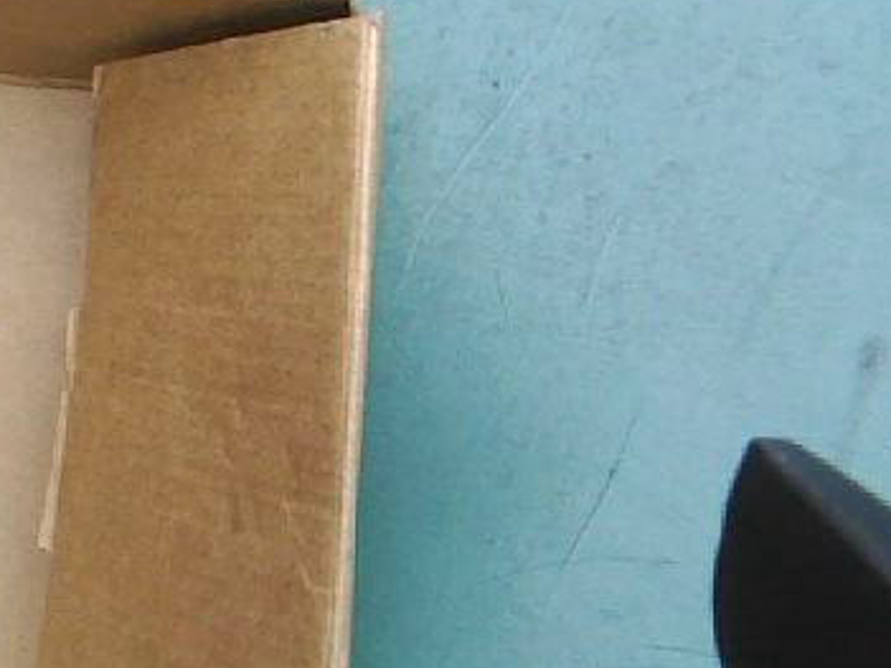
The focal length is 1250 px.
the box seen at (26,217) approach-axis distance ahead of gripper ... 217 millimeters
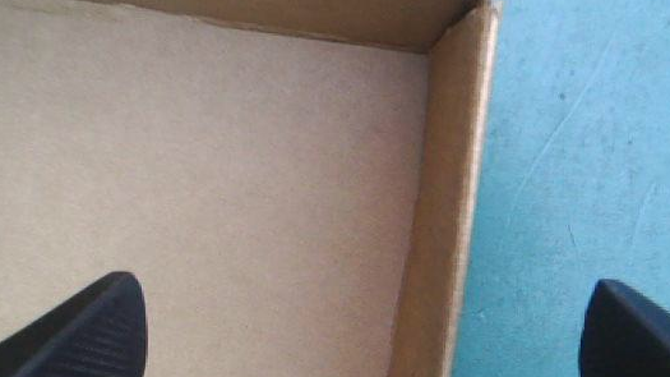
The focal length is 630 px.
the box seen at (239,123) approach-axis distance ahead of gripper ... 143 millimeters
